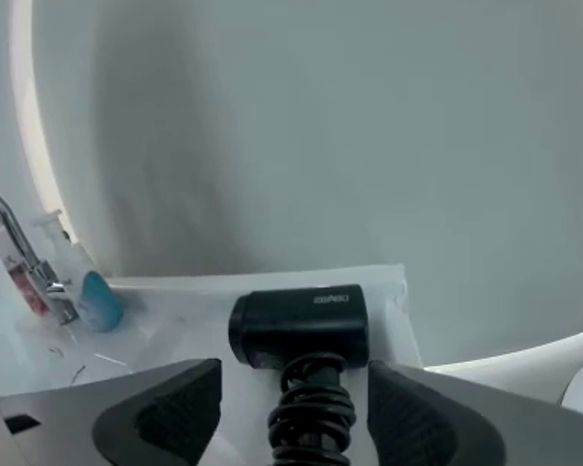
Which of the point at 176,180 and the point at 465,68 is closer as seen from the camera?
the point at 465,68

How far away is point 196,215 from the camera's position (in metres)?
0.413

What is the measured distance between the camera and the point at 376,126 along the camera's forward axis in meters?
0.300

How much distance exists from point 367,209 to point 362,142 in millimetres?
103

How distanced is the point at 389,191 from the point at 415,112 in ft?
0.398

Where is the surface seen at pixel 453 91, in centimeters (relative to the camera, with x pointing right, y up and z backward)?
(22.9, 20.3, -25.8)

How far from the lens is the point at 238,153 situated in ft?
1.148

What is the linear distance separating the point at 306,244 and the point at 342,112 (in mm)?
220

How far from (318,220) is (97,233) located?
55.7 cm

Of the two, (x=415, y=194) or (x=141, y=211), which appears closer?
(x=415, y=194)

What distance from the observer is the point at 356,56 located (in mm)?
265

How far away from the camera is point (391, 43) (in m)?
0.249

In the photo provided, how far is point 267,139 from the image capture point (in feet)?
1.095

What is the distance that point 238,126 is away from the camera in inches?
13.04

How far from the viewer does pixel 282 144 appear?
33.3 centimetres

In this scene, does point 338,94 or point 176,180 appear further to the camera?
point 176,180

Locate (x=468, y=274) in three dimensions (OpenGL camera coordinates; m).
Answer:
(0.337, -0.075, -0.367)
